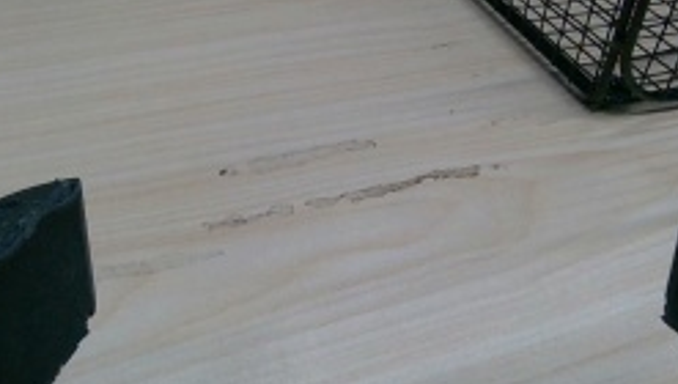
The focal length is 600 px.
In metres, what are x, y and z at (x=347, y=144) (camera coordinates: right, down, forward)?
(0.003, -0.018, 0.219)

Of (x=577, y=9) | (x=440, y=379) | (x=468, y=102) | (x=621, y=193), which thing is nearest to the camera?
(x=440, y=379)

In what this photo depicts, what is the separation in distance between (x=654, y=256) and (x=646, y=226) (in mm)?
12

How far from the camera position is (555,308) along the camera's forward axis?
16.6cm

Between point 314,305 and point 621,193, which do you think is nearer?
point 314,305

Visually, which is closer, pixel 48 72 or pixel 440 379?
pixel 440 379

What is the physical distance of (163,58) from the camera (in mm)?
264

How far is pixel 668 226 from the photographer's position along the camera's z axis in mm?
188

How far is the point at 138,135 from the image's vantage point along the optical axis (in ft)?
0.734

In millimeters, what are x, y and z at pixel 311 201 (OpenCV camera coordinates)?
(-9, 3, 197)

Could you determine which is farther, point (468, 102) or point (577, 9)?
point (577, 9)

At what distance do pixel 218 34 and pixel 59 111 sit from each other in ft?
0.272

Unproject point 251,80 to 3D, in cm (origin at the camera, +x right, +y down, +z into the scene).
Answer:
(-3.7, -4.7, 25.0)

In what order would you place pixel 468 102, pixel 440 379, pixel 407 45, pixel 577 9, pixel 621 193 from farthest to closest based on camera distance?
1. pixel 577 9
2. pixel 407 45
3. pixel 468 102
4. pixel 621 193
5. pixel 440 379

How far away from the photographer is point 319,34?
27.8 cm

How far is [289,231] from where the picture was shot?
188mm

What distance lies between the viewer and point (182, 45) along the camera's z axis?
0.893ft

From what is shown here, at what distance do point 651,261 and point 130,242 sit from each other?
0.515 feet

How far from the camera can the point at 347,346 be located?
15.8 centimetres

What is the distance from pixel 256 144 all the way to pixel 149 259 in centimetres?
6.1

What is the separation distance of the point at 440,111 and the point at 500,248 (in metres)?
0.071

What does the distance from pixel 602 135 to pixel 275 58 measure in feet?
0.453

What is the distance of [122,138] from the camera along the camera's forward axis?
223 mm
